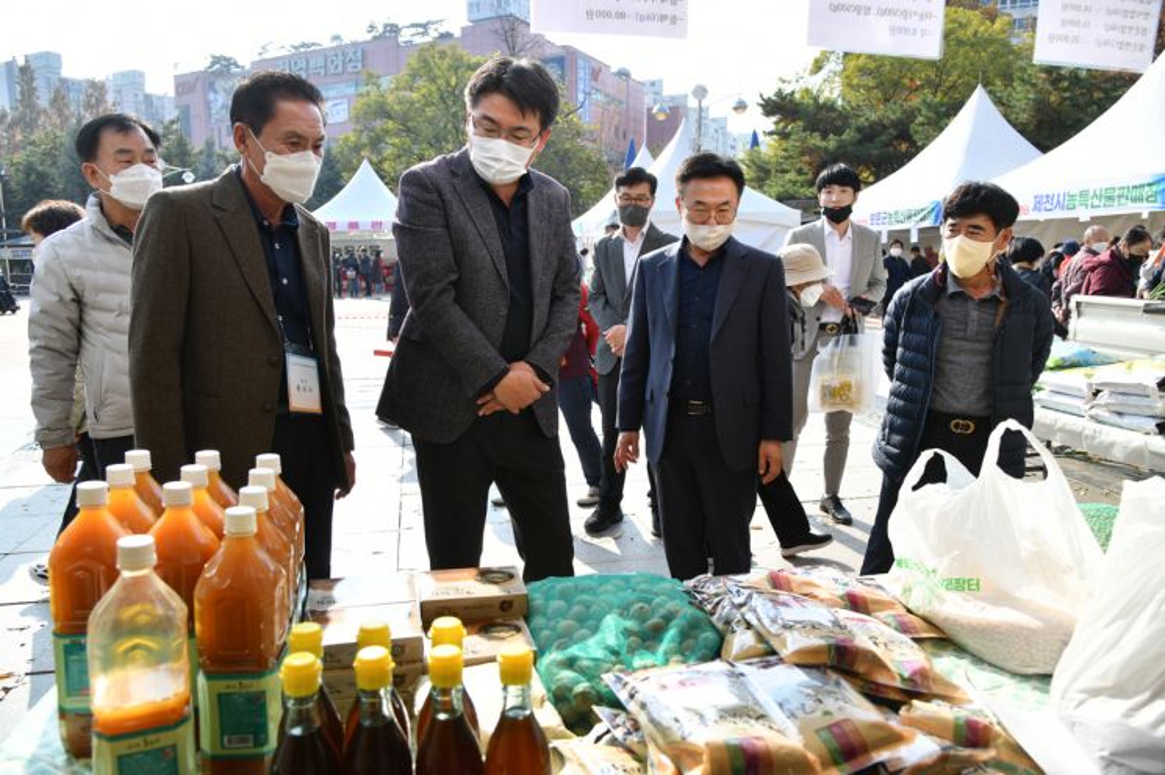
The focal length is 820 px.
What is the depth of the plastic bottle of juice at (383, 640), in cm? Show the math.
Opposite edges: (366, 621), (407, 740)
Physical size: about 17.8 cm
Apparent size = sqrt((407 - 366)^2 + (740 - 621)^2) = 126 px
Distance from the camera = focal length * physical size / apparent size = 820 * 17.8 / 126 = 115.8 cm
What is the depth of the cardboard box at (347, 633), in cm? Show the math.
Opposite edges: (323, 640), (424, 634)
Physical size: about 20.0 cm
Apparent size = sqrt((424 - 323)^2 + (640 - 634)^2) = 101 px
Distance from the camera = focal length * physical size / apparent size = 820 * 20.0 / 101 = 162.4 cm
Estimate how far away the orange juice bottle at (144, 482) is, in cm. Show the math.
Opposite edges: (134, 448), (159, 514)
Physical size: about 13.3 cm
Apparent size = sqrt((159 - 134)^2 + (514 - 448)^2) = 71 px
Distance from the camera = focal length * physical size / apparent size = 820 * 13.3 / 71 = 153.6 cm
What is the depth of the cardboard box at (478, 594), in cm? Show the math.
Opposite edges: (417, 600), (526, 589)
Physical size: about 26.2 cm
Apparent size = sqrt((526 - 417)^2 + (600 - 589)^2) = 110 px
Distance from the camera = focal length * physical size / apparent size = 820 * 26.2 / 110 = 195.3 cm
